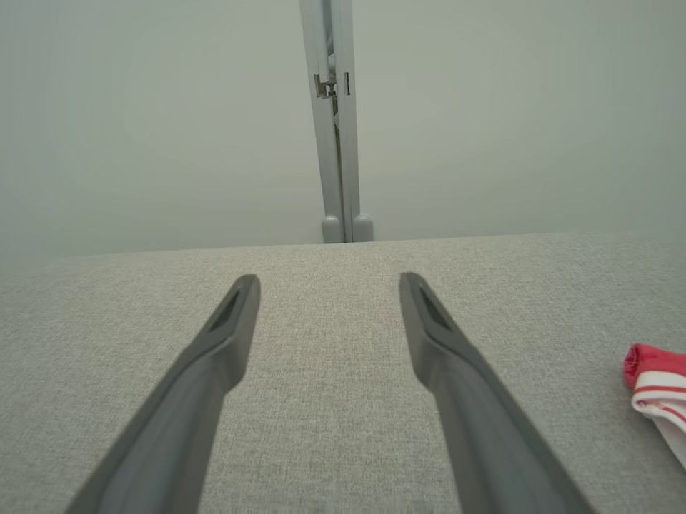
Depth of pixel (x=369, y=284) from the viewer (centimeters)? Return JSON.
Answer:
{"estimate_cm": 31.5}
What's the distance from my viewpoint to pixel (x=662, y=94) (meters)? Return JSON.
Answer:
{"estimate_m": 0.572}
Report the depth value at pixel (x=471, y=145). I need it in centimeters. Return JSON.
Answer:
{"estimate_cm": 64.0}
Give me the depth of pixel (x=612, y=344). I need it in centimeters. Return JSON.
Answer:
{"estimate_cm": 24.5}
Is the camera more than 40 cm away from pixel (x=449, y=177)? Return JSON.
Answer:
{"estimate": true}
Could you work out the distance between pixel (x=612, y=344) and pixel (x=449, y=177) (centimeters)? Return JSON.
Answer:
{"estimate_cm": 47.6}
